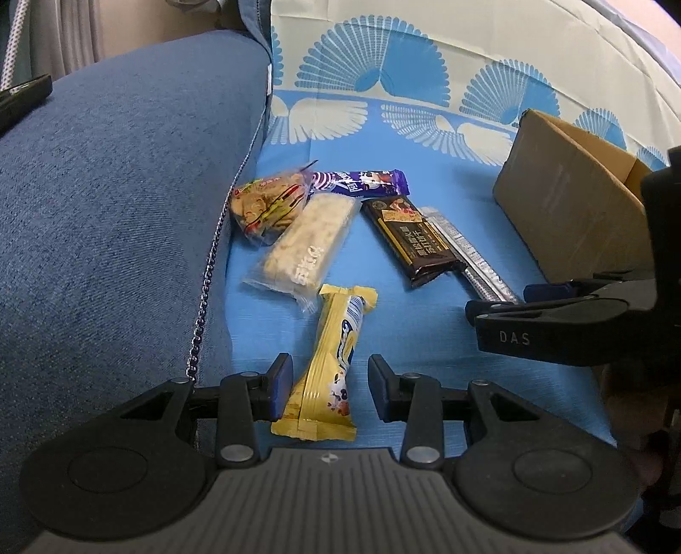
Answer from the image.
What's the camera depth reading for the spot at pixel column 450, row 406? I need it in centimeters. A rough figure will do. Say it as you would aloud.
Nine centimetres

In terms of distance to the camera, which is greater: the spot at pixel column 525, row 475 or the spot at pixel column 401, row 111?
The spot at pixel column 401, row 111

Answer this for the image: the spot at pixel column 286, row 347 closer to the camera than the spot at pixel column 350, row 130?
Yes

What distance separates the spot at pixel column 464, row 106 from the camera? I need it in centimeters. A rough figure will do. Say it as you would aloud.
Fifty centimetres

Estimate the distance that separates the spot at pixel column 525, row 475 and the spot at pixel column 464, row 106. I need it in centimeters. A rough figure will do. Say it as you would aloud.
Sixty-three centimetres

Estimate how far the spot at pixel column 350, row 130 lies from the spot at pixel column 401, row 111 in the physical scene. I need it in centimeters. A rough figure will do. Say it as you would aloud.
Twelve centimetres

Along the viewing direction, how far away is the spot at pixel column 141, row 75? I need it in centimeters. A rough figure will do. Say it as you would aloud.
Fourteen centimetres

Tell me how far it is between the spot at pixel column 141, row 75 and the spot at pixel column 450, row 406. I need it in centimeters. A rough figure will do. Say it as you would aloud.
Twenty-three centimetres

